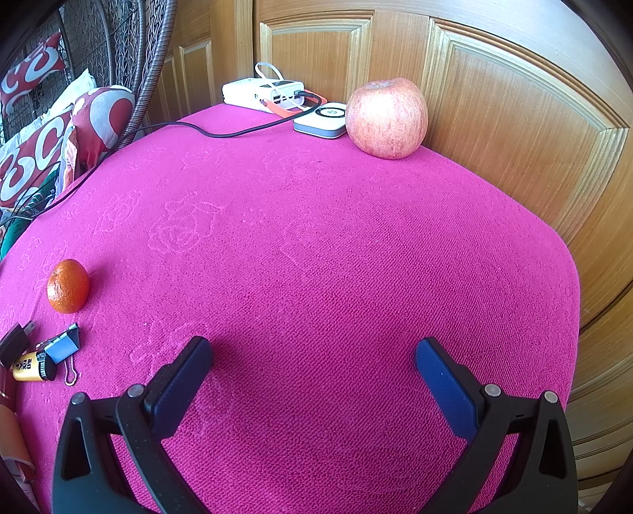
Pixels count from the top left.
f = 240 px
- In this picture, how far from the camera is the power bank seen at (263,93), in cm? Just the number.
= 27.8
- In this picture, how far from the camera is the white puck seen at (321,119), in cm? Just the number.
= 23.9
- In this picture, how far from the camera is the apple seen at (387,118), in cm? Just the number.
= 17.1
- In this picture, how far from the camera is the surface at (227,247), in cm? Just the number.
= 14.8
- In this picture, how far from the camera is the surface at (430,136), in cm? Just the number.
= 23.8
